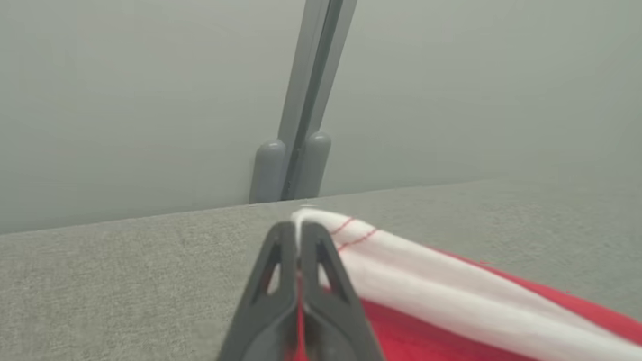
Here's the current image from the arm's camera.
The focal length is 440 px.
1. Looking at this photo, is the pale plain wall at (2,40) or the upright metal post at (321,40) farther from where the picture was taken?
upright metal post
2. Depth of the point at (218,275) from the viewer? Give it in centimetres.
20.4
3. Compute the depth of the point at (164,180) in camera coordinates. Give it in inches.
20.0
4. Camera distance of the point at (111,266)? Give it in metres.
0.195
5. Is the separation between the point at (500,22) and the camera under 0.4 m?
No.
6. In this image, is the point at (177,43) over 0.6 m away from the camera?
No.
